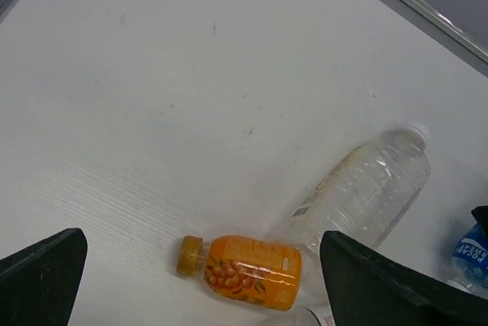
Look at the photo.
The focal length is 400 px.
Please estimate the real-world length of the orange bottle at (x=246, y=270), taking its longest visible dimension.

4.5 in.

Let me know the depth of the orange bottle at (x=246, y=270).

Somewhere near 14.5 in.

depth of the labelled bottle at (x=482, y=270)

17.7 in from the camera.

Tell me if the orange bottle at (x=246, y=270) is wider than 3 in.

no

